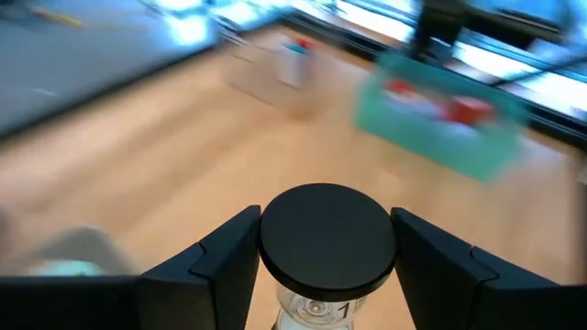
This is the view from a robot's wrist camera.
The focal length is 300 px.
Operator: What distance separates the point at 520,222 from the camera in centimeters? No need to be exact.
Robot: 42 cm
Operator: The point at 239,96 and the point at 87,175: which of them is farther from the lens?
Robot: the point at 239,96
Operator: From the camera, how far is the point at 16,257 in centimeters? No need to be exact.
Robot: 31 cm
